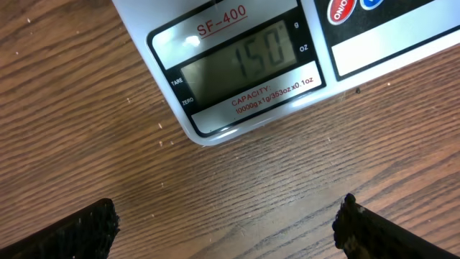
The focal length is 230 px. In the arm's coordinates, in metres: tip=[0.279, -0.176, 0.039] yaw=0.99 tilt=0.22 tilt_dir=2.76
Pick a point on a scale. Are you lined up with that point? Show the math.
Scale: at (248, 58)
Going straight down, the gripper lands at: (233, 166)
Error right in the image ≈ 0.007 m
Error up in the image ≈ 0.062 m
Image right, in the arm's axes = (cos(yaw), sin(yaw)) = (cos(0.99), sin(0.99)) = (0.549, 0.836)
Image up, in the arm's axes = (-sin(yaw), cos(yaw)) = (-0.836, 0.549)
Move = error right × image right + error up × image up = 0.007 × (0.549, 0.836) + 0.062 × (-0.836, 0.549) = (-0.048, 0.040) m
Target = tip + move = (0.279, -0.176) + (-0.048, 0.040) = (0.231, -0.136) m
Distance to move = √((-0.048)² + 0.040²) = 0.062 m
Lined up (within 0.02 m)? 0.062 ≥ 0.02, so no
